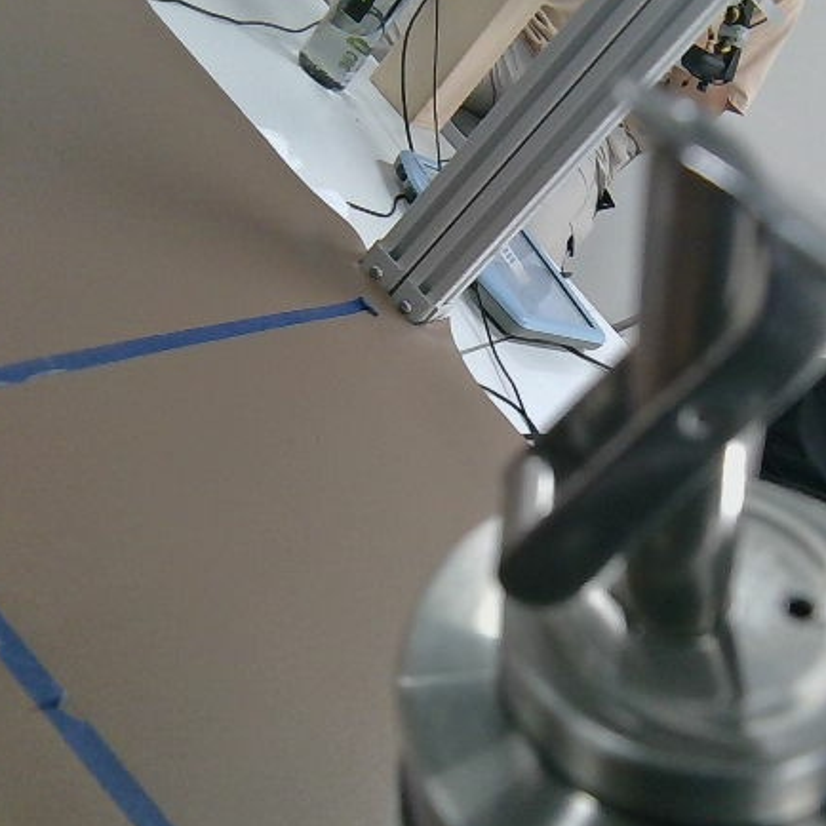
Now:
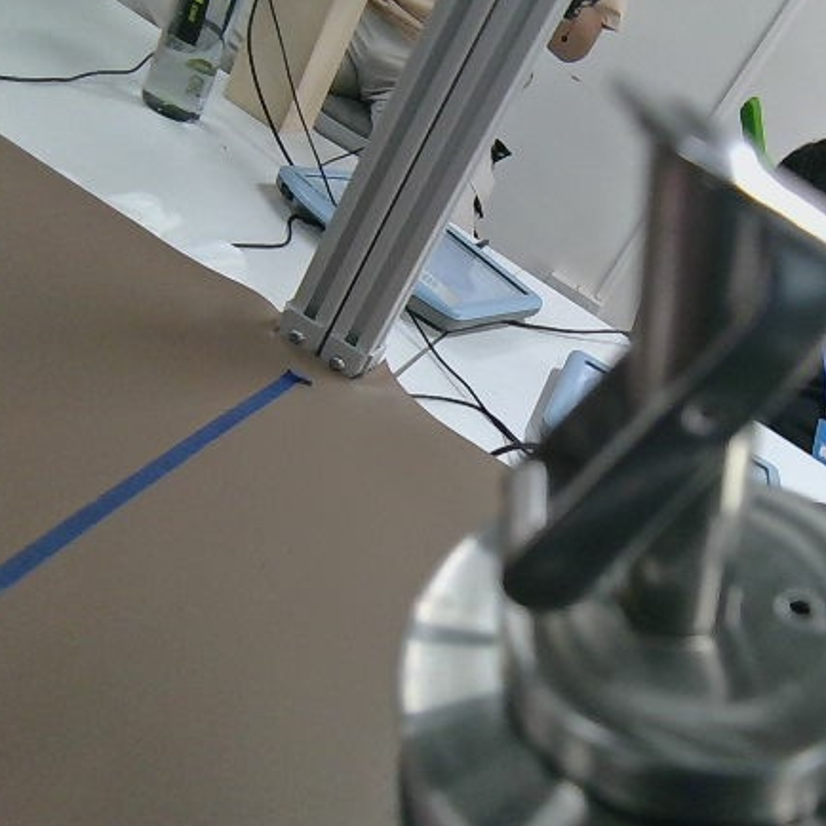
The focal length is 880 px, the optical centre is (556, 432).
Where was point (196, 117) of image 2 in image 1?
[341, 87]
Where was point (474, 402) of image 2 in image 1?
[516, 403]
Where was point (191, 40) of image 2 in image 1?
[356, 18]
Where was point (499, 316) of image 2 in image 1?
[561, 338]
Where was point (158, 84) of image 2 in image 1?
[316, 51]
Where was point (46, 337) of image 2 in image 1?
[162, 197]
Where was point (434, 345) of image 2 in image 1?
[495, 344]
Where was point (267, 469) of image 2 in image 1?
[317, 367]
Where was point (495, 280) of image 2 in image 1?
[568, 307]
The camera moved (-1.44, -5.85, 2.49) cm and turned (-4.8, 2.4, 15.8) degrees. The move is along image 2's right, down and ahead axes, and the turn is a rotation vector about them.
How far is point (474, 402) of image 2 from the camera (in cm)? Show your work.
Match in image 1: (516, 403)
Lens distortion: small
Without the rotation = (516, 403) rotated by (4.8, -2.4, -15.8) degrees = (462, 347)
Parallax in y = 347 − 402 = -55 px
Pixels from centre = 347 − 432 = -85 px
Depth = (focal length × move down − pixels from centre × move ahead) ÷ parallax = (880 × (-5.85) − (-85) × 2.49) ÷ (-55) = (-5148 − (-211.65)) ÷ (-55) = -4936.35 ÷ (-55) = 89.8 cm
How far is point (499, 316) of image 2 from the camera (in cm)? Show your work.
Match in image 1: (561, 338)
Lens distortion: small
Without the rotation = (561, 338) rotated by (4.8, -2.4, -15.8) degrees = (488, 271)
Parallax in y = 271 − 316 = -45 px
Pixels from centre = 271 − 432 = -161 px
Depth = (focal length × move down − pixels from centre × move ahead) ÷ parallax = (880 × (-5.85) − (-161) × 2.49) ÷ (-45) = (-5148 − (-400.89)) ÷ (-45) = -4747.11 ÷ (-45) = 105.5 cm
